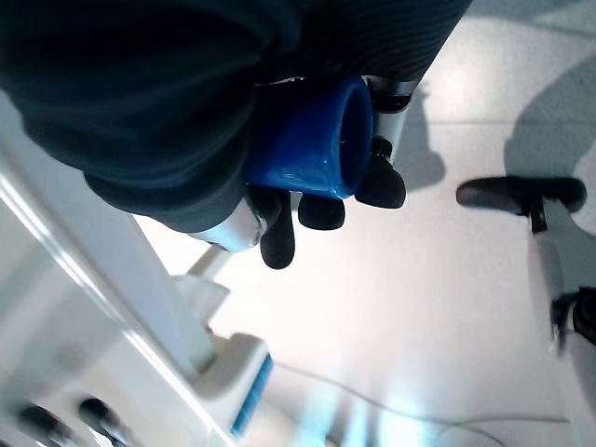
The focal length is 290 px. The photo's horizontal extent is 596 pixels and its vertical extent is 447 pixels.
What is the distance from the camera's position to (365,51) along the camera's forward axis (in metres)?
0.085

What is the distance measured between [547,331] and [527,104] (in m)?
0.346

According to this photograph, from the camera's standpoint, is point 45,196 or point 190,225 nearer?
point 190,225

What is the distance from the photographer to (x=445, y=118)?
505mm

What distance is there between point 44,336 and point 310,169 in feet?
0.555

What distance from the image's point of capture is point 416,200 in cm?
61.4

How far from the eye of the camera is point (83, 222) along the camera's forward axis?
0.493ft

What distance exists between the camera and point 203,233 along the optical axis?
9.3 centimetres

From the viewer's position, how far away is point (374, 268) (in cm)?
75.4

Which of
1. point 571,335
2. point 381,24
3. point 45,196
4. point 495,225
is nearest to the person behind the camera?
point 381,24

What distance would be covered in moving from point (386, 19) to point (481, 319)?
84.3cm

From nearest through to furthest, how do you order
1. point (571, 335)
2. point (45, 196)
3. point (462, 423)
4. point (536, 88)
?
point (45, 196), point (571, 335), point (536, 88), point (462, 423)

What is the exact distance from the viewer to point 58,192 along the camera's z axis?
13.6 cm

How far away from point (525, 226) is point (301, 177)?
2.180 feet

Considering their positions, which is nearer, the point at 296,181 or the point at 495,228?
the point at 296,181

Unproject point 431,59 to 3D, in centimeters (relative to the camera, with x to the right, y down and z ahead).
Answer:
(4.6, -5.5, 9.1)

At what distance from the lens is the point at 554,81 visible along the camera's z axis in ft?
1.371

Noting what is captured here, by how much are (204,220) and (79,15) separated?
49mm

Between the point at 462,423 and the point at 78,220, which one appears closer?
the point at 78,220

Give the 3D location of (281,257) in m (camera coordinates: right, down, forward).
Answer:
(-0.001, 0.010, 0.145)

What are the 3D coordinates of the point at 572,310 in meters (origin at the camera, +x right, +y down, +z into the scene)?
(0.284, 0.072, 0.287)

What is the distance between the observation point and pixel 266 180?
0.093 m

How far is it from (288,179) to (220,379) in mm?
261
